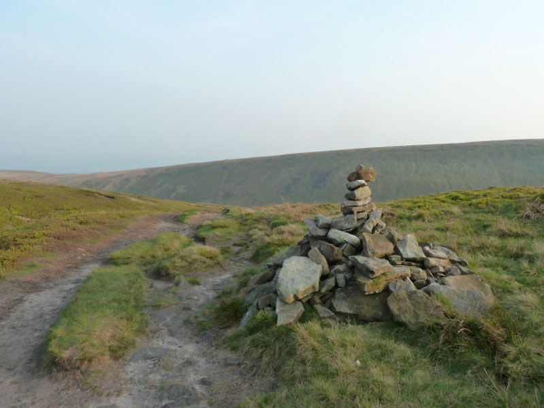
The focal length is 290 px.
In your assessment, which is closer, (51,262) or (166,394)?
(166,394)

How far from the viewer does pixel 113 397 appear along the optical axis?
564 cm

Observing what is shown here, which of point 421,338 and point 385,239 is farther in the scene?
point 385,239

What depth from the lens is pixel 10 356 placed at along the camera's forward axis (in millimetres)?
6898

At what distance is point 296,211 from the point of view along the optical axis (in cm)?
2759

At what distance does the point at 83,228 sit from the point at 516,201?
2903 cm

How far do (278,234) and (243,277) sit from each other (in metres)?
6.93

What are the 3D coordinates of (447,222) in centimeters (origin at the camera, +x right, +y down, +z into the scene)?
(950, 98, 1588)

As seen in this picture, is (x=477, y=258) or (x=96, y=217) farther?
(x=96, y=217)

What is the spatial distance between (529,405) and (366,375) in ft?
7.54

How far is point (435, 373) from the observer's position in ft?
17.8

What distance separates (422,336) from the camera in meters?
6.36

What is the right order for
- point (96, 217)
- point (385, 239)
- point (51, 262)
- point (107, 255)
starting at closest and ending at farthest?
point (385, 239) → point (51, 262) → point (107, 255) → point (96, 217)

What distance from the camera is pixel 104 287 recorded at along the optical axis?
10586 millimetres

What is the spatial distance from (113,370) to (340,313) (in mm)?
5428

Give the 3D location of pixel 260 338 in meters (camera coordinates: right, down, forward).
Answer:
(-0.27, 3.22, 7.02)

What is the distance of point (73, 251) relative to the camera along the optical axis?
16.4 metres

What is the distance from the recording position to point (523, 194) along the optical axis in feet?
66.0

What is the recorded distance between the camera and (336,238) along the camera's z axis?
9297 mm

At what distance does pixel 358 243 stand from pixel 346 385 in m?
4.68

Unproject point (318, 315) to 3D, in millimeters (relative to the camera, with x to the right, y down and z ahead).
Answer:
(1178, 2811, 7398)

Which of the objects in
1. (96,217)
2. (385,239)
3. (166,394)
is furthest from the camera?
(96,217)

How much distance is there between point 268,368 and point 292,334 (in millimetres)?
850
